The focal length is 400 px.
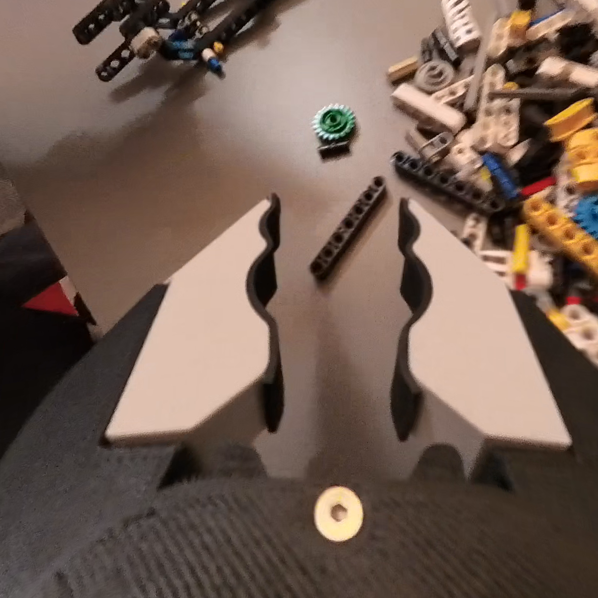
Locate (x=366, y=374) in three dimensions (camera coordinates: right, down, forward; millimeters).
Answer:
(29, 28, 166)

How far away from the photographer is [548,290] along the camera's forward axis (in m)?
0.147

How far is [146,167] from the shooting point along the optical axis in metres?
0.225

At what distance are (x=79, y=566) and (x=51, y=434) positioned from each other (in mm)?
24

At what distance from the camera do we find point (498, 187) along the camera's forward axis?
0.156m

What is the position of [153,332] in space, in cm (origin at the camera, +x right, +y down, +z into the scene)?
(-2.8, 0.5, 8.6)

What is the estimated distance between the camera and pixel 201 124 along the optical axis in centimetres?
22.2

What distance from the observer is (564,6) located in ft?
0.553

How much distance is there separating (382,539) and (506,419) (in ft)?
0.094

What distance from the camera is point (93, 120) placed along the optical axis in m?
0.246

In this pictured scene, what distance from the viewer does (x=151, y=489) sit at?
2.49 inches

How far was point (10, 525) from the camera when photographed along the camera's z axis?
0.062 meters

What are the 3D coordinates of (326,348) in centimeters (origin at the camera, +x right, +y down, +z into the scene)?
(1.3, 1.8, 17.4)

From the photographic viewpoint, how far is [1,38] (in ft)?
0.961

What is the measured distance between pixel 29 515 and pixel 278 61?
0.228m
